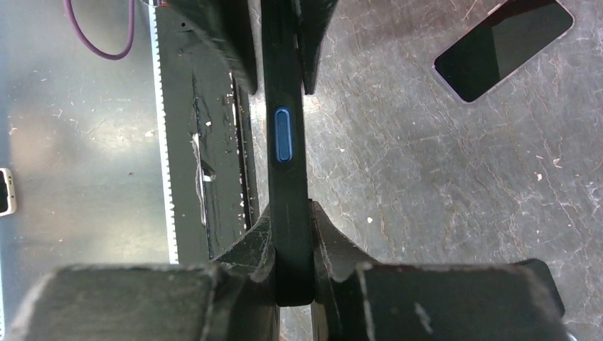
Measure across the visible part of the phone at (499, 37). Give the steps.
Real size: about 7.0 cm
Endpoints: (485, 19), (521, 65)
Apparent size = sqrt((521 - 485)^2 + (65 - 19)^2) = 58 px
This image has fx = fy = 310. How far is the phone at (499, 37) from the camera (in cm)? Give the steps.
Depth = focal length * real size / apparent size = 310 * 7.0 / 58 = 37.4 cm
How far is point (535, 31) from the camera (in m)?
0.356
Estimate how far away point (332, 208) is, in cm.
41.1
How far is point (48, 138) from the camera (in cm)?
51.4
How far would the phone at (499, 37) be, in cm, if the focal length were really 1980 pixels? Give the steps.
Depth = focal length * real size / apparent size = 1980 * 7.0 / 58 = 239.0 cm
